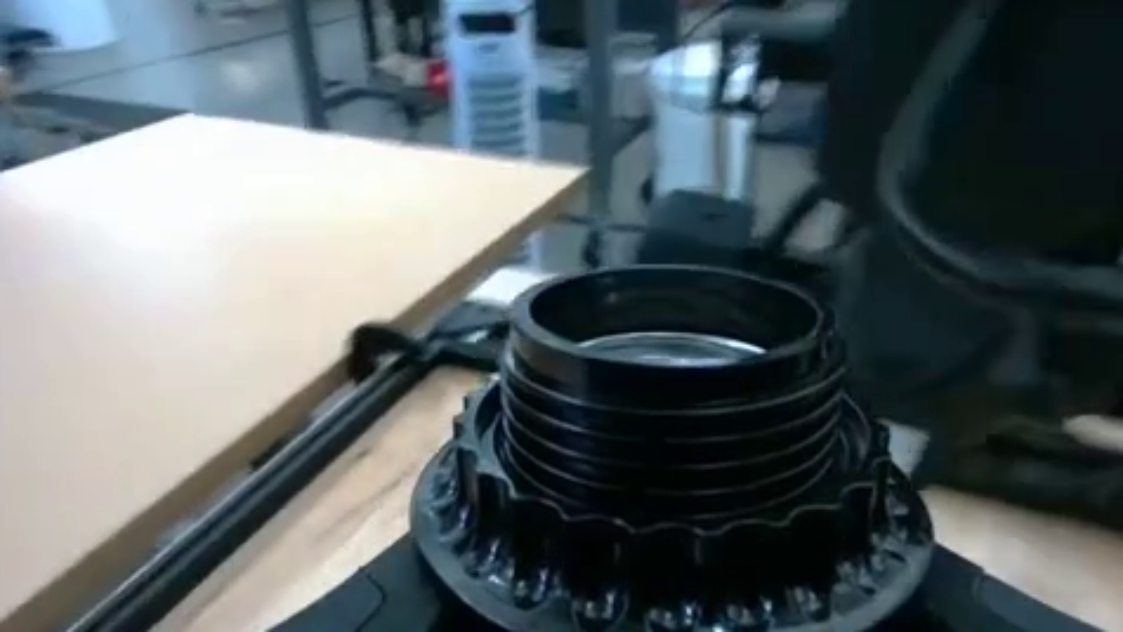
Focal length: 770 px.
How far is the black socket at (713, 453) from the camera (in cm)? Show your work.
Actual span ~ 4.3 cm
Edge pixels: (492, 624), (842, 354)
Apparent span = sqrt((842 - 492)**2 + (624 - 354)**2) = 442 px
Depth = focal length * actual span / apparent span = 770 * 4.3 / 442 = 7.5 cm
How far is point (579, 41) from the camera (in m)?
2.591
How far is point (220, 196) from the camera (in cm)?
97.4
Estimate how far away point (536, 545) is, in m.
0.075
